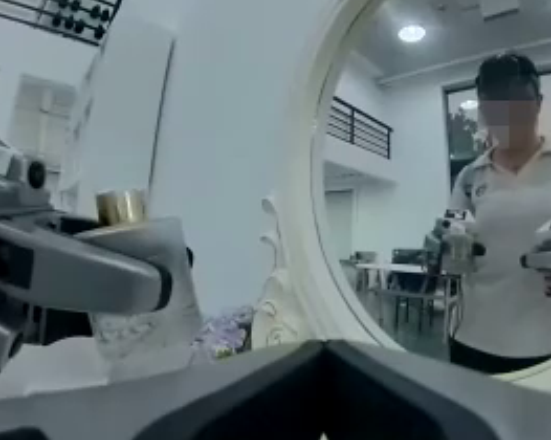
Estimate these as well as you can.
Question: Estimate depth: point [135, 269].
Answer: 13.2 cm

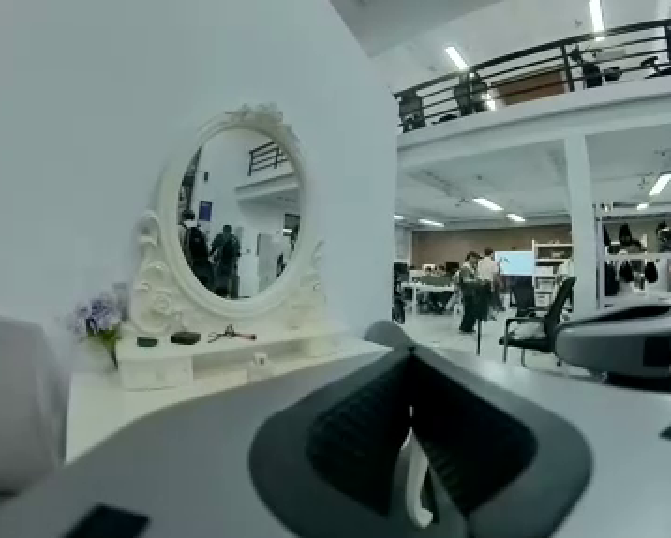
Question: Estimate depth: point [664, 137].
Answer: 141.4 cm

